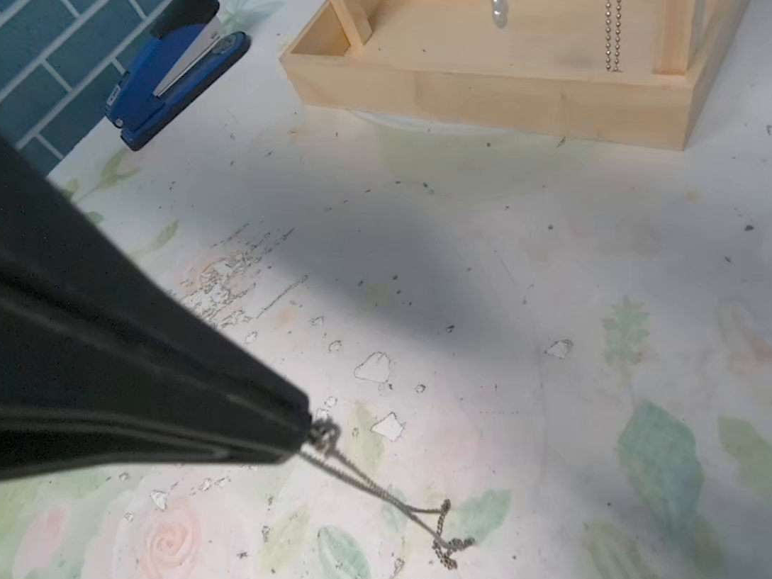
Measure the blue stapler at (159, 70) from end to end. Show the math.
True span ≈ 13.7 cm
Endpoints: (109, 118), (217, 17)
Span in pixels = √((217 − 109)² + (118 − 17)²) = 148 px
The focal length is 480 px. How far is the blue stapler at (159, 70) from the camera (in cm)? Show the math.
Depth = focal length × true span ÷ span in pixels = 480 × 13.7 ÷ 148 = 44.4 cm
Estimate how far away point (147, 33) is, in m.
0.606
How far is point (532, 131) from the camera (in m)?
0.316
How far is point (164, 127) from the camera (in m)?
0.476
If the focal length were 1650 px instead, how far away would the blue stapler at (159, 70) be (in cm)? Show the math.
Depth = focal length × true span ÷ span in pixels = 1650 × 13.7 ÷ 148 = 152.7 cm
